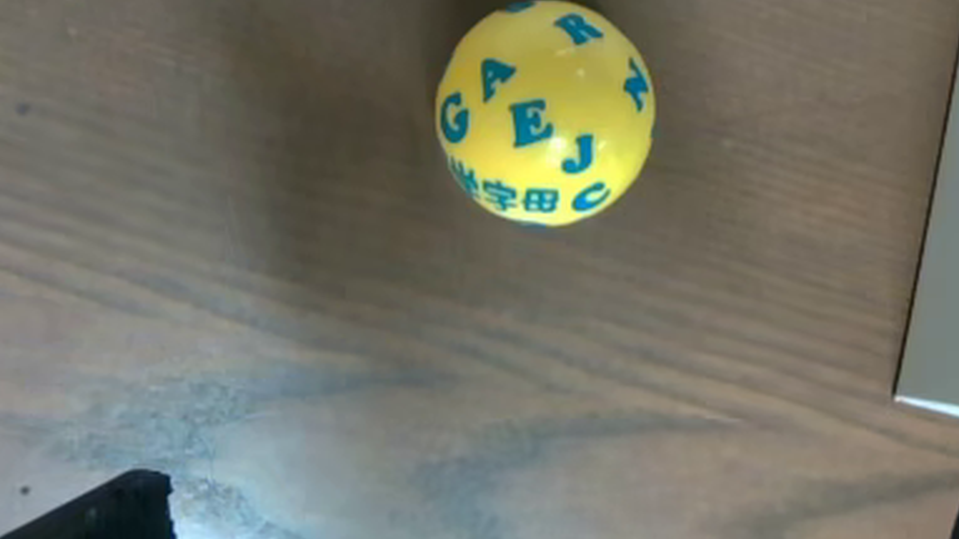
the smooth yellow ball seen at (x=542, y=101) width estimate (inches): 2.4
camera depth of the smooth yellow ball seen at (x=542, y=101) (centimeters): 21.5
